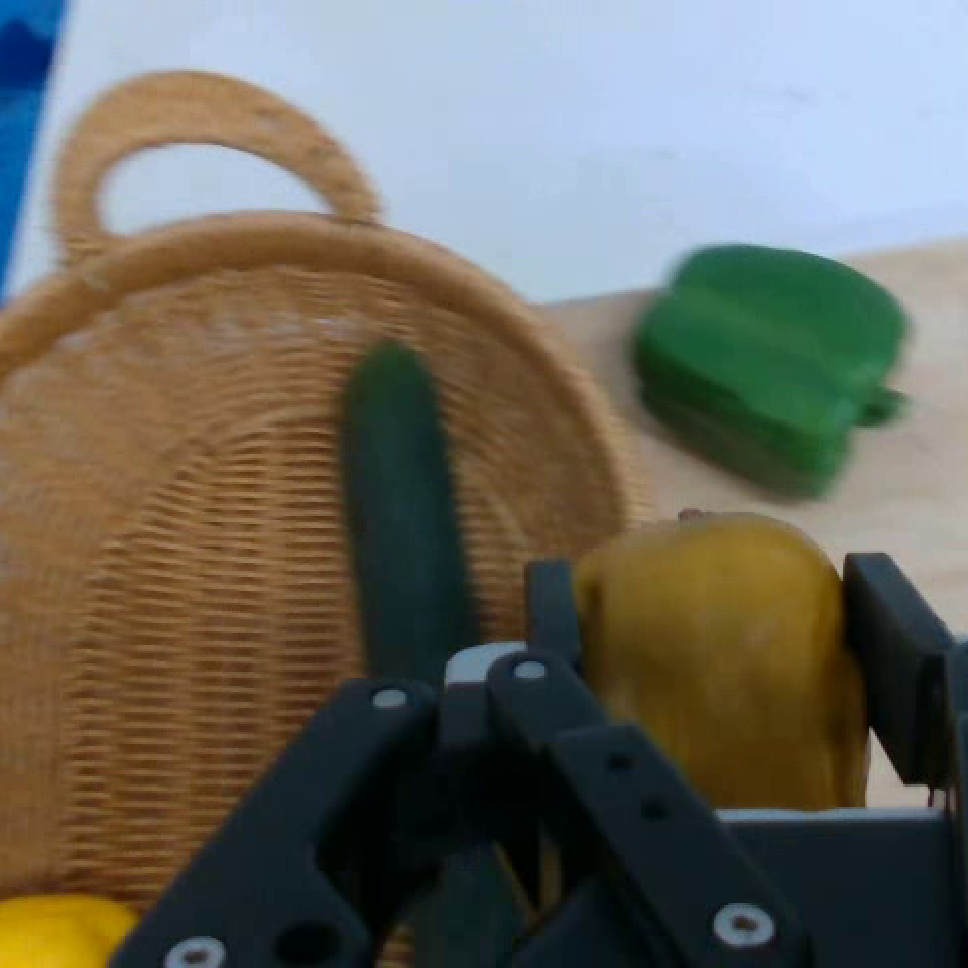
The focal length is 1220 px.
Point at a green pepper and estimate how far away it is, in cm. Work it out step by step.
Position in the image: (765, 364)
Opposite edges: (660, 291), (880, 422)
Span in pixels = sqrt((880 - 660)^2 + (422 - 291)^2) = 256 px
True span ≈ 8.3 cm
Distance = focal length * true span / span in pixels = 1220 * 8.3 / 256 = 39.6 cm
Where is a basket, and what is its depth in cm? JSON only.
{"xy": [91, 608], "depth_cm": 44.9}
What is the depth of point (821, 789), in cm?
17.3
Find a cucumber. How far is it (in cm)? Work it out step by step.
Position in the image: (402, 507)
Opposite edges: (348, 525), (458, 511)
Span in pixels = sqrt((458 - 348)^2 + (525 - 511)^2) = 111 px
True span ≈ 3.7 cm
Distance = focal length * true span / span in pixels = 1220 * 3.7 / 111 = 40.7 cm
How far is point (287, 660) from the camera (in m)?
0.433
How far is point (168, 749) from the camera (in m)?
0.429
